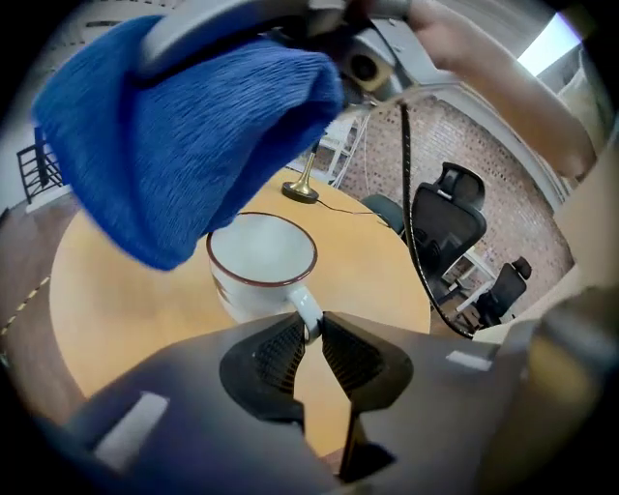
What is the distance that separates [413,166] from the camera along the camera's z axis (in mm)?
1642

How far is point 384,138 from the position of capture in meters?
1.645

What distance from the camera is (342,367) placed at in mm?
79

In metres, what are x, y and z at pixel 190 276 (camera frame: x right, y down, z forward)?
(-0.142, 0.037, 0.140)

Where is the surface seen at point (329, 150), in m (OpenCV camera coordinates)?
(0.270, -1.453, 2.024)

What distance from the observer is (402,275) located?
31.2 cm

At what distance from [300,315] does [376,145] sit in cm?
236.7

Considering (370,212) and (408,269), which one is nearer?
(408,269)

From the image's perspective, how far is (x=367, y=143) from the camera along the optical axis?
1.773 meters

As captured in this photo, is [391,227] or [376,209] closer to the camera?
[391,227]

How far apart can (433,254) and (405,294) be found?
0.691 m

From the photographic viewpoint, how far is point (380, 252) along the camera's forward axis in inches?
14.07

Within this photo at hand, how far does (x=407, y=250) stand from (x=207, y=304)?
545 mm

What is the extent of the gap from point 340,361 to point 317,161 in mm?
2526

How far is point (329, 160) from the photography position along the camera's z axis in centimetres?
209.6

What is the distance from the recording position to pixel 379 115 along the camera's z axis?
1521 millimetres

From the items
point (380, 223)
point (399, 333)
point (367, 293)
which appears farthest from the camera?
point (380, 223)
